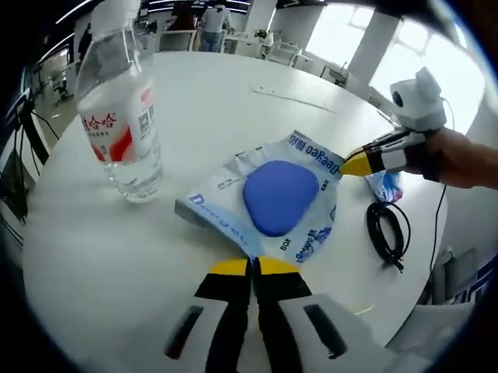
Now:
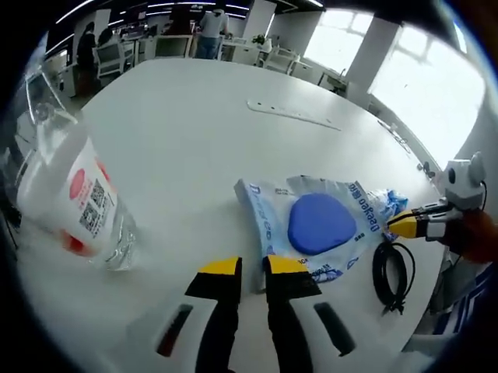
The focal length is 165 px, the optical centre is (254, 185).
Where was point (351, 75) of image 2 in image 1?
[352, 68]
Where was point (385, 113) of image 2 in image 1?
[386, 105]
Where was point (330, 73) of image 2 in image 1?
[332, 66]
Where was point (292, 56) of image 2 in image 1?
[294, 49]
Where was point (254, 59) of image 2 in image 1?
[256, 53]
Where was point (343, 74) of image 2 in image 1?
[345, 68]
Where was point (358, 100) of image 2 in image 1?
[358, 92]
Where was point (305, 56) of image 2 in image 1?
[307, 50]
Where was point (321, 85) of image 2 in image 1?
[323, 78]
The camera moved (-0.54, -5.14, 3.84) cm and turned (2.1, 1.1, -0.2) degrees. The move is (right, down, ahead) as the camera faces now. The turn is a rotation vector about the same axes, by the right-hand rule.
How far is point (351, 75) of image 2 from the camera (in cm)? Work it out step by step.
Match in image 1: (352, 68)
Lens distortion: too large to triangulate
Depth by eye ≈ 209.5 cm
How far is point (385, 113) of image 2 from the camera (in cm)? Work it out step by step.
Match in image 1: (386, 105)
Lens distortion: too large to triangulate
Depth by eye ≈ 176.6 cm
